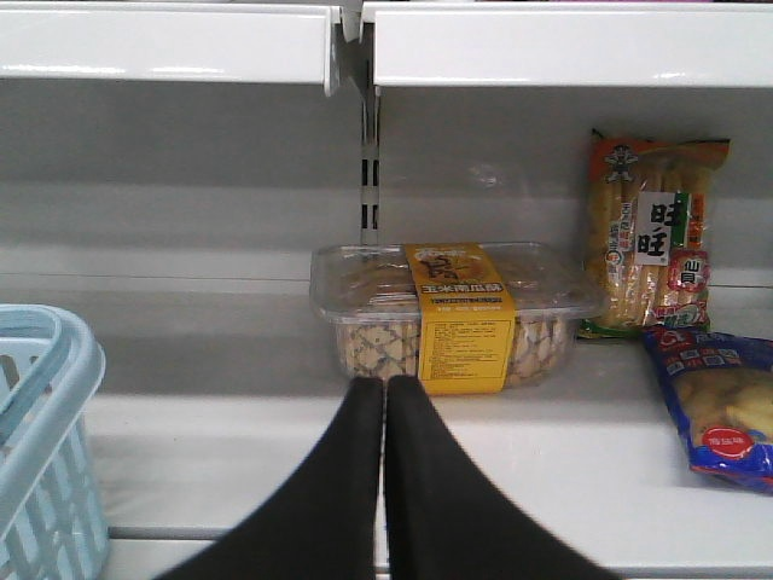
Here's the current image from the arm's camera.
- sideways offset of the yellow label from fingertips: 65 millimetres right
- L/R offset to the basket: 157 millimetres left
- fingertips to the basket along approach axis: 154 millimetres
